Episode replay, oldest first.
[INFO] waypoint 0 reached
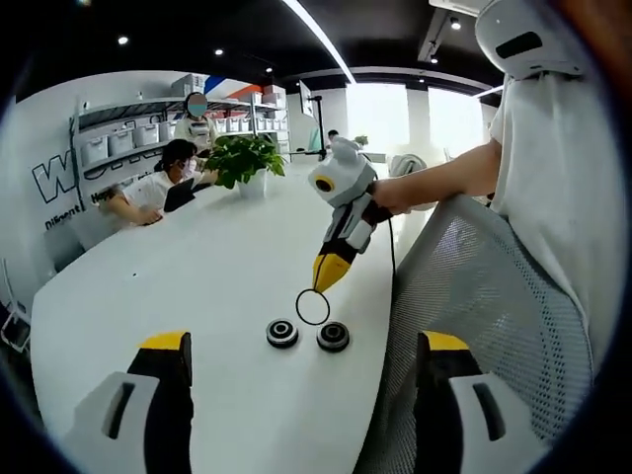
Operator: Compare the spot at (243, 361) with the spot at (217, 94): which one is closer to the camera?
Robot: The spot at (243, 361).
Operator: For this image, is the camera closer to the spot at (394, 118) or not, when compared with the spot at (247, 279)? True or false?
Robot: False.
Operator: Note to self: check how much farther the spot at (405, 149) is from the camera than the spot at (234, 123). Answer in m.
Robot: 1.96 m.
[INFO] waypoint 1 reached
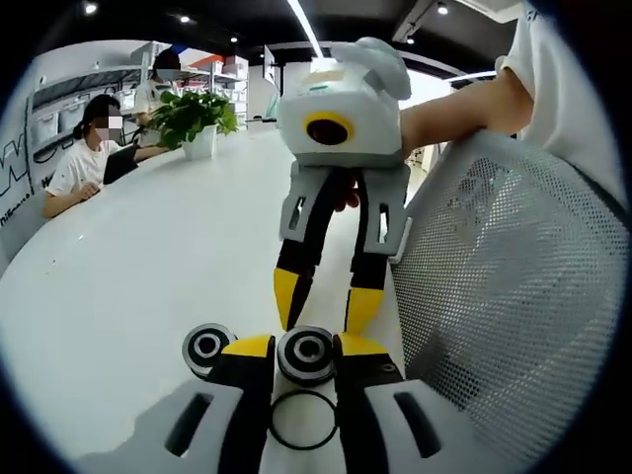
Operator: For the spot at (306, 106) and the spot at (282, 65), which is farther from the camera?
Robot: The spot at (282, 65).
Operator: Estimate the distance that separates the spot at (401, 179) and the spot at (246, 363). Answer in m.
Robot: 0.14 m.
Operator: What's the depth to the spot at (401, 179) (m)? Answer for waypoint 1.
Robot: 0.13 m.
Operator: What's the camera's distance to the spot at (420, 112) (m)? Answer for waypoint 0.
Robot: 4.27 m.
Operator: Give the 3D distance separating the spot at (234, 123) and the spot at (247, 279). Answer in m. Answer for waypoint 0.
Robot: 3.38 m.
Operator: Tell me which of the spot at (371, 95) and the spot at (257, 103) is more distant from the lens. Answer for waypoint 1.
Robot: The spot at (257, 103).
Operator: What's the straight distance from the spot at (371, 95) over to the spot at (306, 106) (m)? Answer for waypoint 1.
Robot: 0.03 m.
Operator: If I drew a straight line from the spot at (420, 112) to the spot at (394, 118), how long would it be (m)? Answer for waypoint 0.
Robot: 0.79 m.
